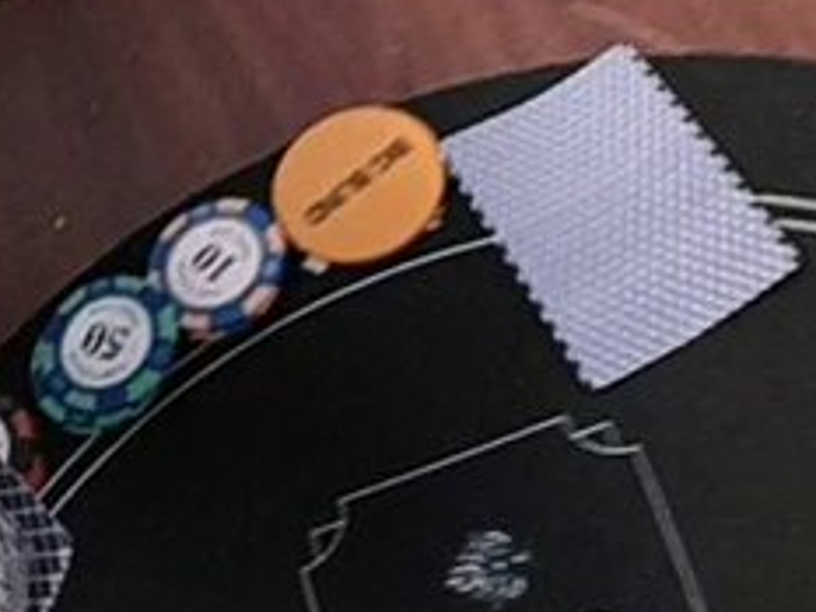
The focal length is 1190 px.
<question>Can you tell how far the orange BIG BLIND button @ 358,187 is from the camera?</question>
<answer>Roughly 32.5 centimeters from the viewpoint.</answer>
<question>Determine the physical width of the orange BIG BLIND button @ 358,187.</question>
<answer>Approximately 4.8 centimeters.</answer>
